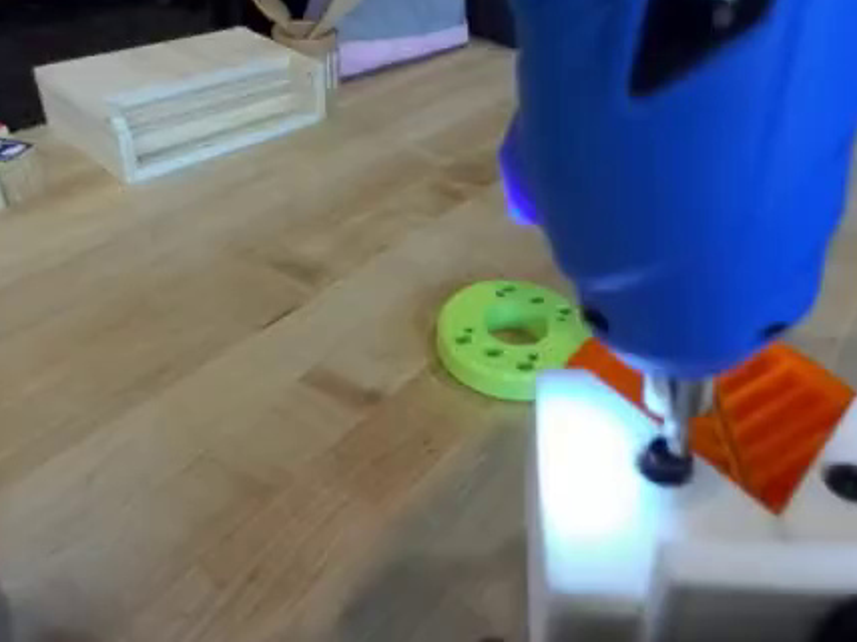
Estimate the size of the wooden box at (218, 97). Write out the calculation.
True size ~ 21.5 cm
Edge pixels: (55, 130), (324, 77)
Size in the image = sqrt((324 - 55)**2 + (130 - 77)**2) = 274 px
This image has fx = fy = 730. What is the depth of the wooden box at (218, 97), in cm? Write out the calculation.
Depth = focal length * true size / size in the image = 730 * 21.5 / 274 = 57.3 cm
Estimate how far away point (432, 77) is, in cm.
77.6
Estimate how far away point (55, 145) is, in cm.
57.0
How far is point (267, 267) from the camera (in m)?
0.48
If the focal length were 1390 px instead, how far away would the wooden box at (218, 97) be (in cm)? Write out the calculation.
Depth = focal length * true size / size in the image = 1390 * 21.5 / 274 = 109.1 cm
